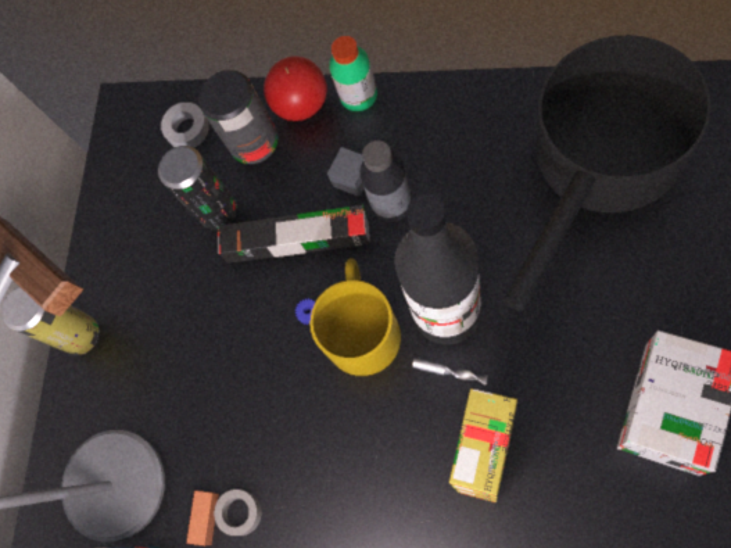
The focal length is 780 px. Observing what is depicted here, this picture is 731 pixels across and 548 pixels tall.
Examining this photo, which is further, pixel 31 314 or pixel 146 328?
pixel 146 328

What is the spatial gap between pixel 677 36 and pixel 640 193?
1.254m

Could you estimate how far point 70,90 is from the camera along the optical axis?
2169 mm

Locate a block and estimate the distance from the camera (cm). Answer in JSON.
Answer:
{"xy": [203, 518], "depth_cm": 84.4}

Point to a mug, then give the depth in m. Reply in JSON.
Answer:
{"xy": [355, 325], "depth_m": 0.905}

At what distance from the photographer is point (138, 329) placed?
0.951 meters

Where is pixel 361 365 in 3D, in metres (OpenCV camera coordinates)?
(-0.005, 0.099, 0.838)

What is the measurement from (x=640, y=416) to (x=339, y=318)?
340 mm

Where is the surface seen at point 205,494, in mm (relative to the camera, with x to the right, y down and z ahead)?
(-178, 247, 852)

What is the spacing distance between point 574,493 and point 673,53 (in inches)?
18.74

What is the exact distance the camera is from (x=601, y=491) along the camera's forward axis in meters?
0.813

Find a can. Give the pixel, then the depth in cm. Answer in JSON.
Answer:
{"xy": [49, 326], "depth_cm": 85.3}

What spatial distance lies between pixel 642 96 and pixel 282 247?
0.459m

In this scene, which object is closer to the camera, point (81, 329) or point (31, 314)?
point (31, 314)

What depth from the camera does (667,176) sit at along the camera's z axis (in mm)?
838

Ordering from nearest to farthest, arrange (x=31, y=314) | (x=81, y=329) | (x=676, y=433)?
1. (x=676, y=433)
2. (x=31, y=314)
3. (x=81, y=329)

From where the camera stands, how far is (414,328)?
89.8cm

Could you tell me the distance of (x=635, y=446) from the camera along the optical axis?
76.8 centimetres

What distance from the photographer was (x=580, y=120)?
94.1 cm

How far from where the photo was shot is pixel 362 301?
906mm
